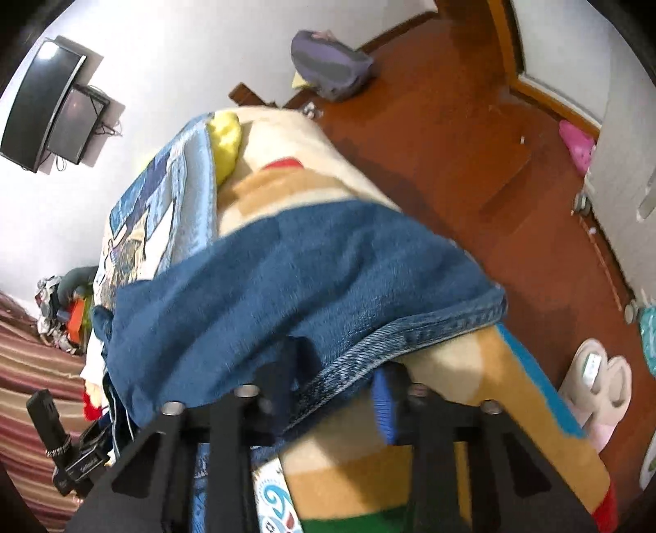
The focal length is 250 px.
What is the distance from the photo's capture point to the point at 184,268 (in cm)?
14.4

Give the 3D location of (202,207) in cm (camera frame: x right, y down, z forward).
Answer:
(-12.6, -6.7, 21.7)

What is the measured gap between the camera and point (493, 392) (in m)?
0.093

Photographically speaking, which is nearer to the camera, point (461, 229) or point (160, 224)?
point (160, 224)

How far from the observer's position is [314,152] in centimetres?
30.2

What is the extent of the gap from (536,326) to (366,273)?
0.663 metres

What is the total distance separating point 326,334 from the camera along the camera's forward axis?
112 mm

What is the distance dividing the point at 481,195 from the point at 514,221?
13.2 centimetres

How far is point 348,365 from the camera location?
100 mm

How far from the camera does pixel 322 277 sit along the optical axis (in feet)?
0.402

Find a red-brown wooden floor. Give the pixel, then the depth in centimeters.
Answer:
[451, 123], 75.2 centimeters

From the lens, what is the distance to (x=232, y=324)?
12.6cm

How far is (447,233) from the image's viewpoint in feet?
2.281

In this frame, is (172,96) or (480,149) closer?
(480,149)

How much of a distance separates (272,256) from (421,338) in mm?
88

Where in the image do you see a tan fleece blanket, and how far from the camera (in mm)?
[472, 394], 96 mm

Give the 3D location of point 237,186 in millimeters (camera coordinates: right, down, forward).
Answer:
(-94, -90, 231)

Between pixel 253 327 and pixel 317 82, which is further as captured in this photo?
pixel 317 82

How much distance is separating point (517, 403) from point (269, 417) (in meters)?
0.113
